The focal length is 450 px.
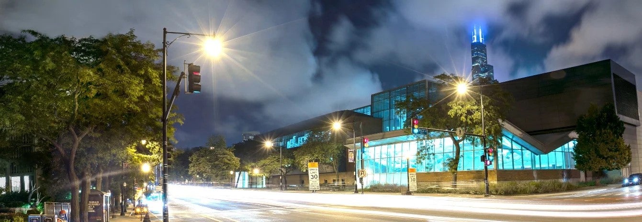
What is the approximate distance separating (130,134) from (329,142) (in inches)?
1860

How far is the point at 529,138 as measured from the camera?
5116 cm

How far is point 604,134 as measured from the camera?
52938 millimetres

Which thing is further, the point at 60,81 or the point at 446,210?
the point at 446,210

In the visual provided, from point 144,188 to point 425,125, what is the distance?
136ft

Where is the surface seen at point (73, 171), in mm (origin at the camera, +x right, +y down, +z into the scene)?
(-12363, 3001, 22578)

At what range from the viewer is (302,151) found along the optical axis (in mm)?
71500

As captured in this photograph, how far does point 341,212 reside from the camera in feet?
84.1

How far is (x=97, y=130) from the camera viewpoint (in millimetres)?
23547

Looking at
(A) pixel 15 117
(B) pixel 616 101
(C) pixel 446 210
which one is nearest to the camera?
(A) pixel 15 117

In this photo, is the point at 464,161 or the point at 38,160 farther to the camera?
the point at 464,161

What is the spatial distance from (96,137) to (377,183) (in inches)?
1621

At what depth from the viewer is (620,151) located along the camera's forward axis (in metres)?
52.7

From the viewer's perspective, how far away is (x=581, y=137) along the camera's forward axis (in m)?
54.8

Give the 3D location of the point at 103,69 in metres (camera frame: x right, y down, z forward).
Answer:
(-9.49, -1.81, 19.73)

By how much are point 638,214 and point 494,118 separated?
25.6 meters

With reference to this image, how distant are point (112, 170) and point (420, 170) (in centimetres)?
3710

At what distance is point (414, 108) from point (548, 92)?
118 ft

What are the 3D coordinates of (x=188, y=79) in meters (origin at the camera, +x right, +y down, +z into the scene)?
(-4.54, -1.08, 15.52)

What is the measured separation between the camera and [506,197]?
35.9 metres

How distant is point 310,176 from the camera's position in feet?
154

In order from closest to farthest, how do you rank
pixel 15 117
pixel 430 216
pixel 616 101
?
pixel 15 117, pixel 430 216, pixel 616 101
